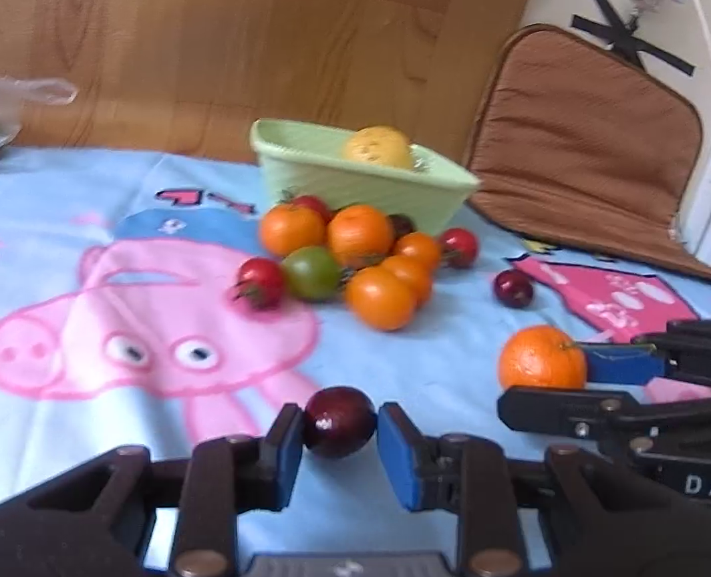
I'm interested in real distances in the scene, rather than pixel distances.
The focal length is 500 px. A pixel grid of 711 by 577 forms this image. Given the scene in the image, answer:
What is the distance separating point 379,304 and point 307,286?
0.038m

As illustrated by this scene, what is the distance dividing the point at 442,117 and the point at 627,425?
47.0cm

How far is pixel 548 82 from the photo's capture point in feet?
1.697

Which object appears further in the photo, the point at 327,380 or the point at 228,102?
the point at 228,102

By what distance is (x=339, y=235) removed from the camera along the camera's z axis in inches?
11.56

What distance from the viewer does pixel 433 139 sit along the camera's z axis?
0.554m

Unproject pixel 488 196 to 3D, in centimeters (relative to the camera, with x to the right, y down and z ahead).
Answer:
(15.1, -10.6, 54.8)

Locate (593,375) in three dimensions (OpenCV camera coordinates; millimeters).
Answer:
(105, 38, 199)

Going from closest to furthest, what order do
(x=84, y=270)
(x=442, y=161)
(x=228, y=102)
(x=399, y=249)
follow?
(x=84, y=270), (x=399, y=249), (x=442, y=161), (x=228, y=102)

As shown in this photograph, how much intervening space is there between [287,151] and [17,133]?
11.15 inches

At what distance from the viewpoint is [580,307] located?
1.084 ft

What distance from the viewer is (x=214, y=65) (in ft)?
1.527

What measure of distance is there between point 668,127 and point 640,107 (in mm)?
69

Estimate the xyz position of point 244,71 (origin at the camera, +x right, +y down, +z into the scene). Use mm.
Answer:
(-114, -228, 476)

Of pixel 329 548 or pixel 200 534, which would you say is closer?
pixel 200 534

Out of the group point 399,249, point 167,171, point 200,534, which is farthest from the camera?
point 167,171

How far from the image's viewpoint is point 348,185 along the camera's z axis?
0.334 metres

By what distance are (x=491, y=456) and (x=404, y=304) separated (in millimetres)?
155

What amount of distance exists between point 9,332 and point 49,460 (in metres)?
0.078

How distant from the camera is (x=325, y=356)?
223 millimetres

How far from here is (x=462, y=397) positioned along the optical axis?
21.8 centimetres

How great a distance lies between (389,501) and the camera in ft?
0.522

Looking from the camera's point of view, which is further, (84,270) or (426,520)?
(84,270)
